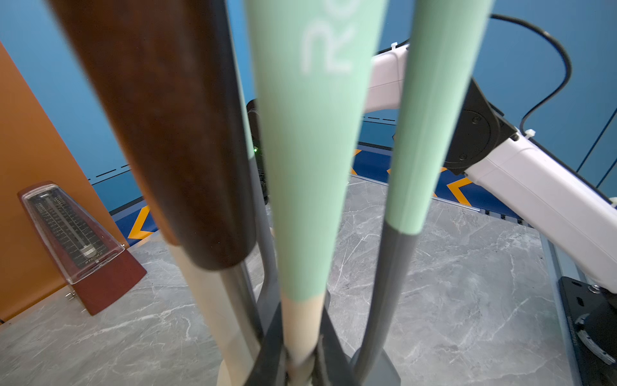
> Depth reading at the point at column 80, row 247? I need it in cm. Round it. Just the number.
34
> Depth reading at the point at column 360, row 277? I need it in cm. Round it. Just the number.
39
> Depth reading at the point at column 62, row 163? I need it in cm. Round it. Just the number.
39
